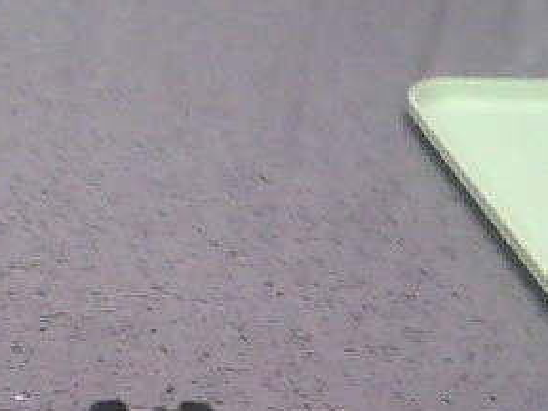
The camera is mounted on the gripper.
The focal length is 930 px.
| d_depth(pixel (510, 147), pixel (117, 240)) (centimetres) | 12.2 |
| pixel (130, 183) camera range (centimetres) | 43.3 |
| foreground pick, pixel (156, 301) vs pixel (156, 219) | pixel (156, 301) |
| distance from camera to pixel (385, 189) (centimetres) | 45.8 |
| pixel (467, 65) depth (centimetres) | 62.0 |
